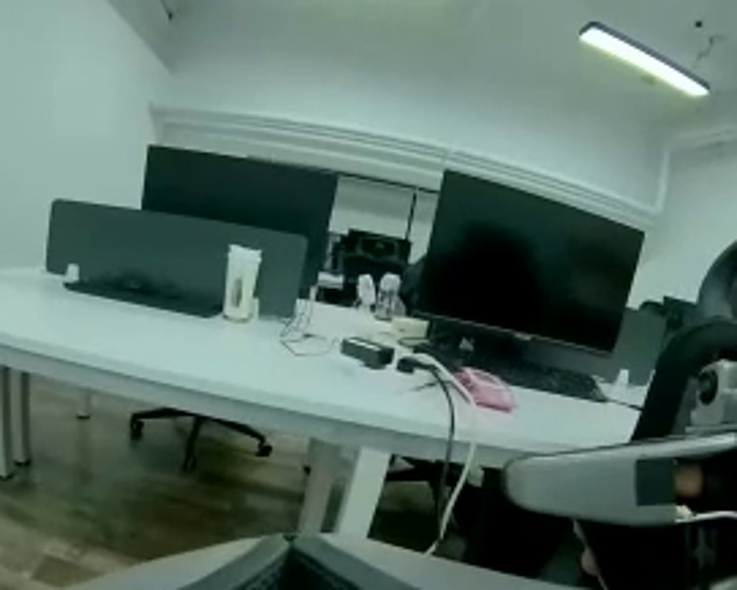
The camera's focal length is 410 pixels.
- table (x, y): (107,333)
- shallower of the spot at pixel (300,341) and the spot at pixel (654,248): The spot at pixel (300,341)
